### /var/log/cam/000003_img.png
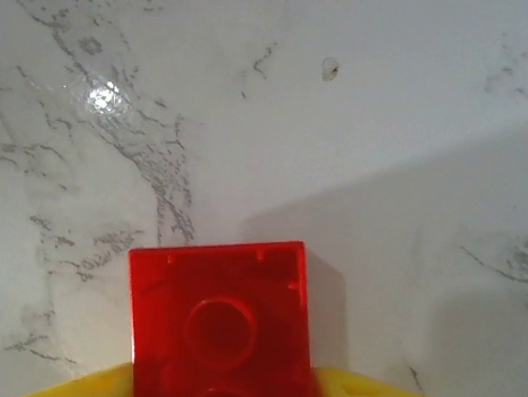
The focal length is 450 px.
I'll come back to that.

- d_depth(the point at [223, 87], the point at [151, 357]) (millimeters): 22
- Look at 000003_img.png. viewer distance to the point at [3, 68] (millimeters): 105
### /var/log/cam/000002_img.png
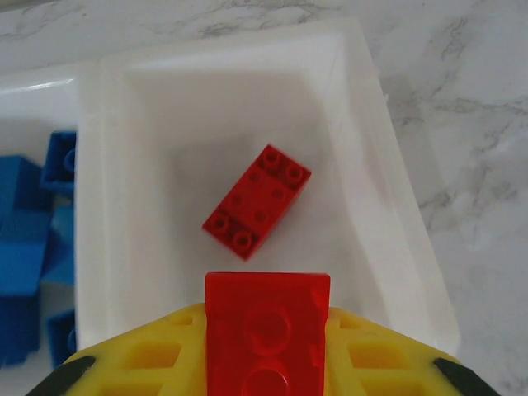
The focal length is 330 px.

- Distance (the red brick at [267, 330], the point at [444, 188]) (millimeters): 176
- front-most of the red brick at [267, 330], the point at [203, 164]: red brick at [267, 330]
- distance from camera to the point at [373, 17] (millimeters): 245
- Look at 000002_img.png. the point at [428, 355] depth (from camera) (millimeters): 64
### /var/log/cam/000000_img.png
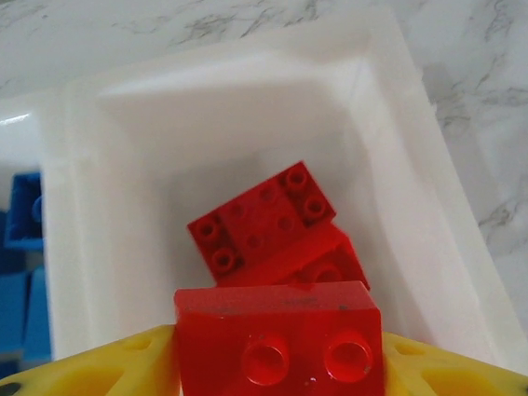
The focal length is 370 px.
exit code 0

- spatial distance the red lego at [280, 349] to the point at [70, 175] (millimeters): 90
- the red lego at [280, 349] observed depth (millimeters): 75
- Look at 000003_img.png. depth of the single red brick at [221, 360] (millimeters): 80
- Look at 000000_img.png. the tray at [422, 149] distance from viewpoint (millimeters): 118
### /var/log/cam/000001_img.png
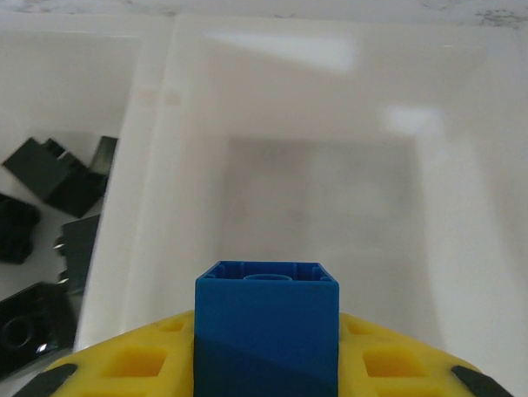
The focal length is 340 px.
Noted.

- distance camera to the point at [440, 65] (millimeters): 126
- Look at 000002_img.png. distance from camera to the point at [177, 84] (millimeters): 153
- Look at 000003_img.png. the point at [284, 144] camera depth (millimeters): 102
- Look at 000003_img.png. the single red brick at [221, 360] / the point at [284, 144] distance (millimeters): 49
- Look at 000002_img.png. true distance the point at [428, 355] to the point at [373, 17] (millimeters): 254
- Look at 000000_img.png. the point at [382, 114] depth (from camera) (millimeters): 136
